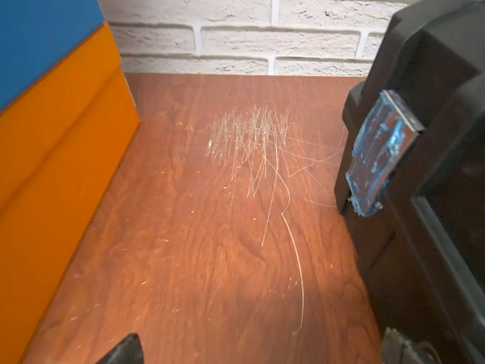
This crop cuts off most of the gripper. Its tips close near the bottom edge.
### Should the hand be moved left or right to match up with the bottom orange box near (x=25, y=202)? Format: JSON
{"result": "left"}

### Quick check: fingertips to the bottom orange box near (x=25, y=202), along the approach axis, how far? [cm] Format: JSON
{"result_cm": 9.3}

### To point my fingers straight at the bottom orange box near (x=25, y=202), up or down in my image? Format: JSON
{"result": "up"}

